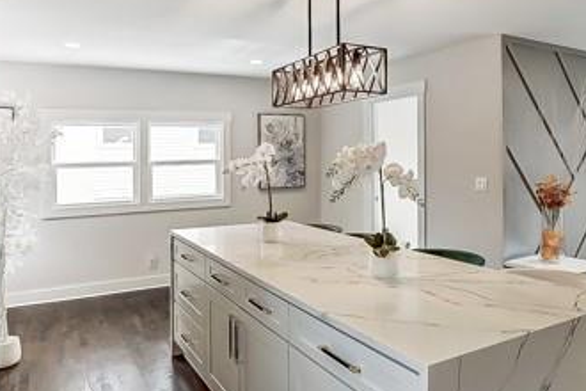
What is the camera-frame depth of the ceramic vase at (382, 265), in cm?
205.5
